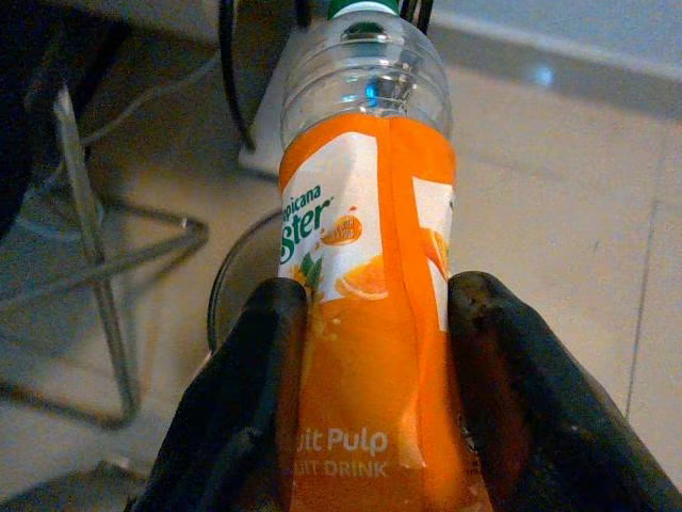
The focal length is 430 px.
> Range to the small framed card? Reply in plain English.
I don't see any small framed card in this image.
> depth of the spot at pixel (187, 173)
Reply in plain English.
That's 81 cm.
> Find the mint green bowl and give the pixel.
I can't answer that: there isn't a mint green bowl in the photo.
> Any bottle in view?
yes
